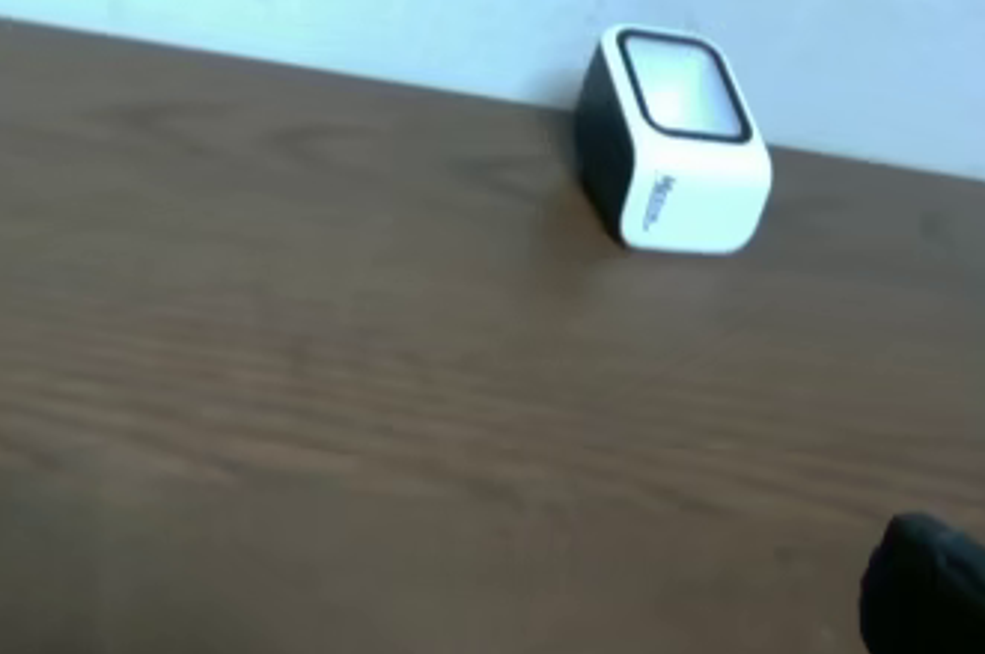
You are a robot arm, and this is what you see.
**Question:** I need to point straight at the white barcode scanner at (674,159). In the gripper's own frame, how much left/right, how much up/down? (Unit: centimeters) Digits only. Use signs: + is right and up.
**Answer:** [14.5, -12.3]

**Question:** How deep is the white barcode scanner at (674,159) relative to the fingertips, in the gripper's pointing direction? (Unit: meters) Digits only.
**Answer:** 0.406

